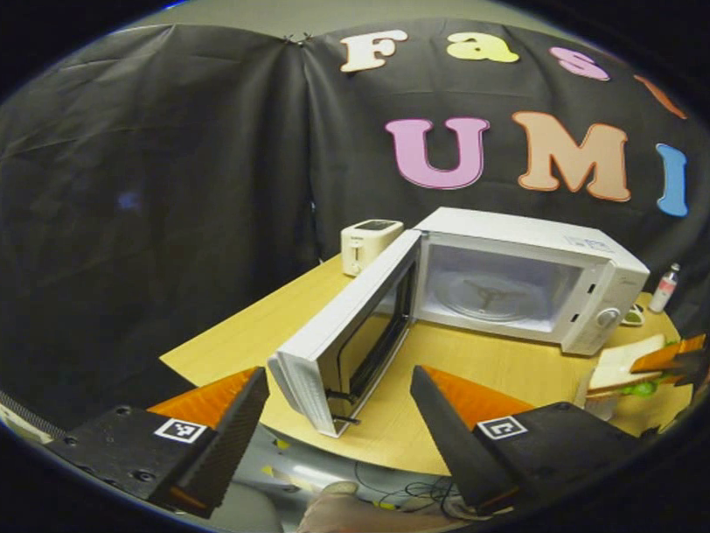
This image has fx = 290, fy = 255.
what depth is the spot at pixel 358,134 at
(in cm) Looks like 85.3 cm.
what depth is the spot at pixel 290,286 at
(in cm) Looks like 77.5 cm.
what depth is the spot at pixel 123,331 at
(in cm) Looks like 51.3 cm.
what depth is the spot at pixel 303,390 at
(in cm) Looks like 21.9 cm.
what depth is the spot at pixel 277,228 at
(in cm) Looks like 93.9 cm.
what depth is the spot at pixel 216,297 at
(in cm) Looks like 76.5 cm.
